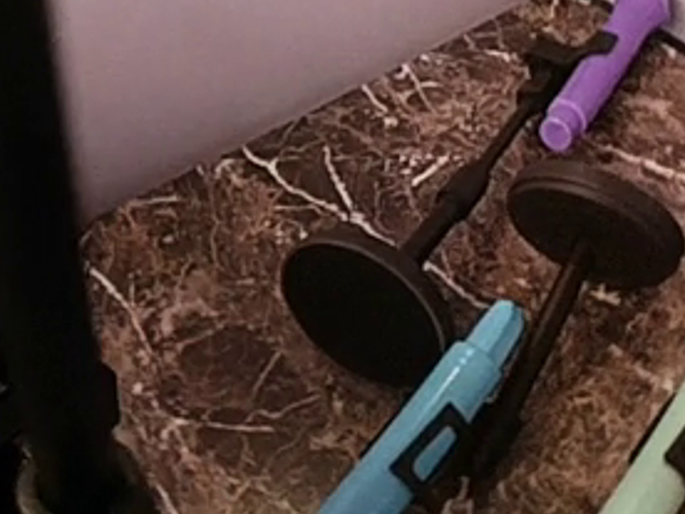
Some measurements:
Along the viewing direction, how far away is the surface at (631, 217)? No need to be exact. 17 inches
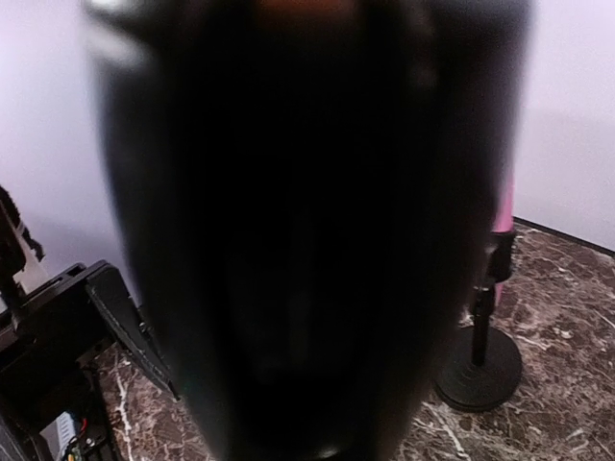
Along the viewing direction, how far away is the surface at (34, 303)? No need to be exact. 5 inches
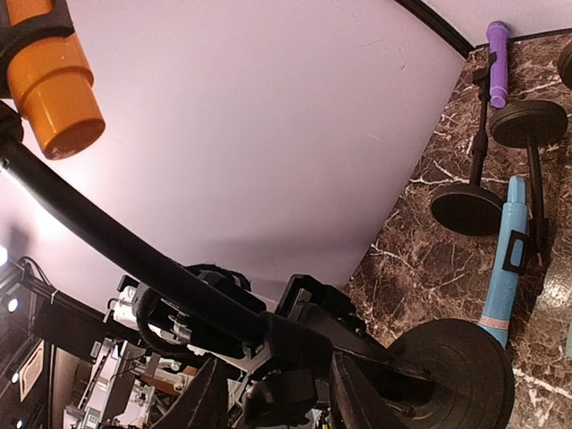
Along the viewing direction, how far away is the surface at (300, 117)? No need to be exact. 23 inches
